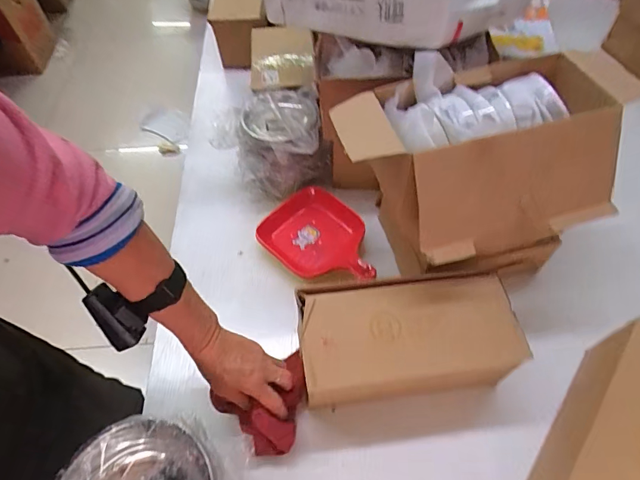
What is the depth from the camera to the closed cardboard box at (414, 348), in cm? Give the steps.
Opposite edges: (299, 351), (518, 319)
True size across the view ≈ 30.2 cm
Size in pixels = √((518 − 299)² + (351 − 319)²) = 221 px
Focal length ≈ 400 px
Distance from the camera = focal length × true size / size in pixels = 400 × 30.2 / 221 = 54.7 cm
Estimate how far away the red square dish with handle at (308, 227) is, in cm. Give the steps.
Opposite edges: (255, 231), (365, 231)
True size across the view ≈ 18.5 cm
Size in pixels = 365 − 255 = 110 px
Distance from the camera = focal length × true size / size in pixels = 400 × 18.5 / 110 = 67.3 cm
